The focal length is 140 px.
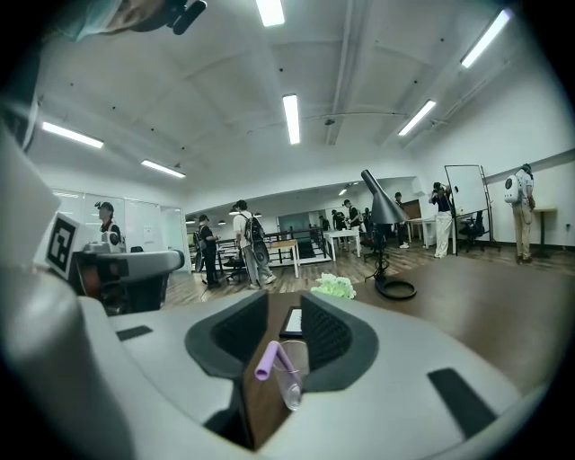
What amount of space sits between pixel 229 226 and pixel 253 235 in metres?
3.192

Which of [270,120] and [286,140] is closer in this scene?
[270,120]

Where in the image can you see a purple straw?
(269, 357)

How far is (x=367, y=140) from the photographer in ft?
11.212

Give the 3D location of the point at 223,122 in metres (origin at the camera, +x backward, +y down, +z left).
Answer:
(-2.543, -2.452, 1.501)

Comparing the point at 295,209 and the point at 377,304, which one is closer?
the point at 377,304

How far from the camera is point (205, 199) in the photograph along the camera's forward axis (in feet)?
13.804

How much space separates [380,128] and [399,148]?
3.861 feet

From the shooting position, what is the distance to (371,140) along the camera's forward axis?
3398 millimetres

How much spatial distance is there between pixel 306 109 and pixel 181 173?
3457 millimetres

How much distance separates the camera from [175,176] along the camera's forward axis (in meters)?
3.889

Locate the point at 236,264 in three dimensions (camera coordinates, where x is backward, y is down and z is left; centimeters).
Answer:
(-307.2, 89.9, 120.9)

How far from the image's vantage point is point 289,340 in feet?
1.035

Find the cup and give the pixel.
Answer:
(292,382)

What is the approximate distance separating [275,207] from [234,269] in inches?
102.90

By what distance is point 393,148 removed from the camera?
330.9 cm

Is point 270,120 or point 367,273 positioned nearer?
point 367,273

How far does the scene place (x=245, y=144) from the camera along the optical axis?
3.414 metres

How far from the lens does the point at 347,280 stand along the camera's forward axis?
497 mm
